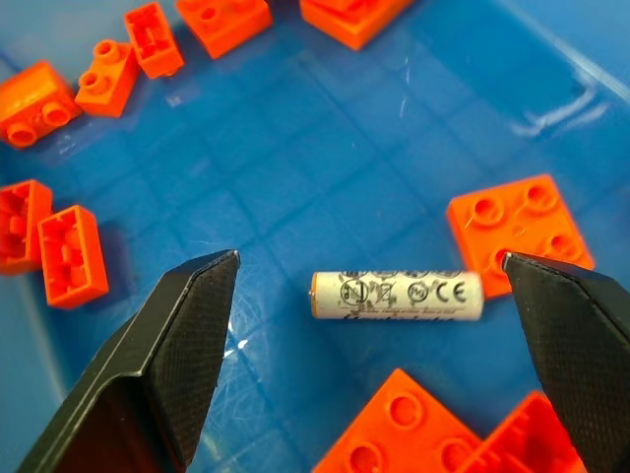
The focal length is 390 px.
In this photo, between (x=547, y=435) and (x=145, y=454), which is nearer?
(x=145, y=454)

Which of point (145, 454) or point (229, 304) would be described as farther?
point (229, 304)

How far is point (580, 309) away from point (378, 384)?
0.06m

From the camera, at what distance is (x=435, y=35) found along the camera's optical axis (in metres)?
0.16

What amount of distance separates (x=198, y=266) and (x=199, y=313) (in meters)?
0.01

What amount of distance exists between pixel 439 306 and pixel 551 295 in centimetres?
3.1

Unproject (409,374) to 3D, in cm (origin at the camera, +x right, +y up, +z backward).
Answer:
(2.8, -4.0, -11.0)

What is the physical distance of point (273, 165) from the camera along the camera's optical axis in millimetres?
142

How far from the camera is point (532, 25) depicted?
5.94 inches

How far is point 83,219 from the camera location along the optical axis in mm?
129

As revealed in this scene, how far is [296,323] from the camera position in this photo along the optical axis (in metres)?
0.12

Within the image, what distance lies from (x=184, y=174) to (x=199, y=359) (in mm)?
89

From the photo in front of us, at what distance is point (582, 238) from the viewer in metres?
0.12

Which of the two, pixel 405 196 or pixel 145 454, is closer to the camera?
pixel 145 454

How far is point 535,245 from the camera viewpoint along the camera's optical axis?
0.11m

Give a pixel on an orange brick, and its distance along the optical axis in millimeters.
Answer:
[520,233], 113 millimeters

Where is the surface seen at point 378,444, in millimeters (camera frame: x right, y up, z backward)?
(16, -52, -95)

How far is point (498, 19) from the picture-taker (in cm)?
15.5
